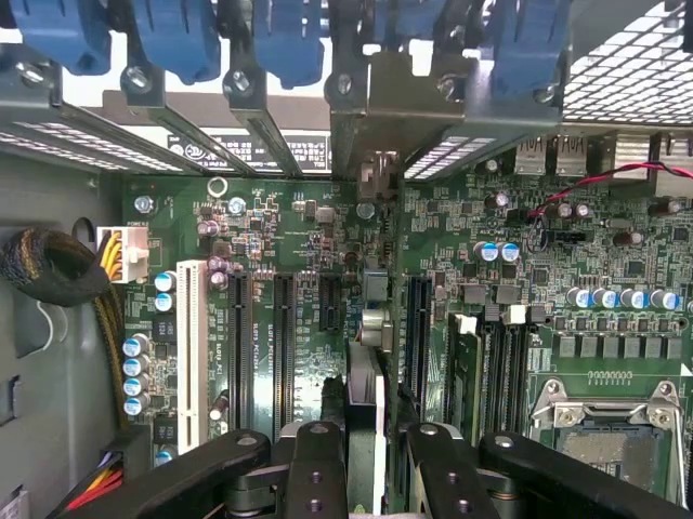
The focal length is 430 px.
The spot at <70, 137> is at a depth of 11.3 centimetres.
In this image, the depth of the spot at <603, 155> is roughly 17.5 centimetres.
The distance separating the spot at <493, 133> and the spot at <256, 201> is roughly 12.3 centimetres.
The spot at <493, 133> lies at roughly 9.4 centimetres from the camera.
Comparing the spot at <602, 421> and the spot at <458, 128>, the more distant object is the spot at <602, 421>.
Measured from the camera, the spot at <256, 201> is 19.4 centimetres away.
